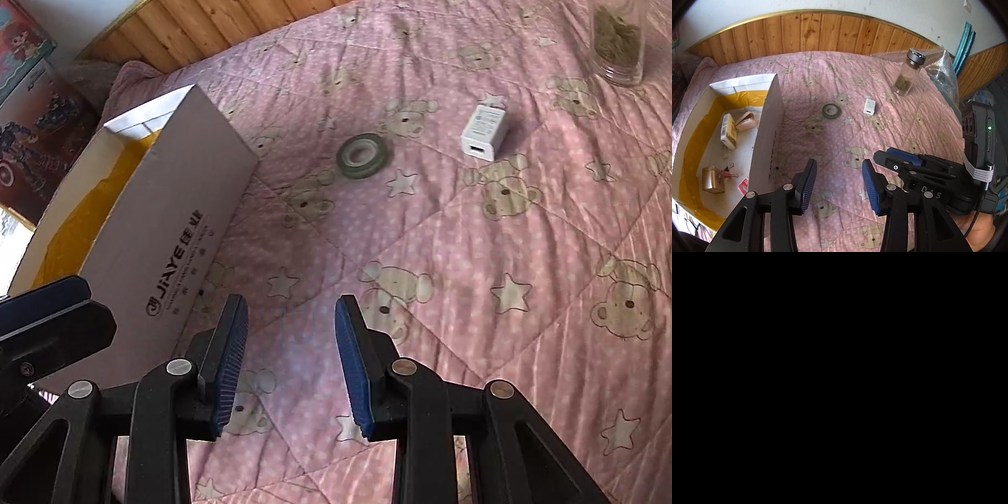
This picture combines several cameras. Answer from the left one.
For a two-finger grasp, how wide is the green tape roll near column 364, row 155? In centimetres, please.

5.0 cm

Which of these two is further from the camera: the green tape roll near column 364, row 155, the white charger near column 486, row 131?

The green tape roll

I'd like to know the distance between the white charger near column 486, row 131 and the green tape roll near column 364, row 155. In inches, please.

4.5 in

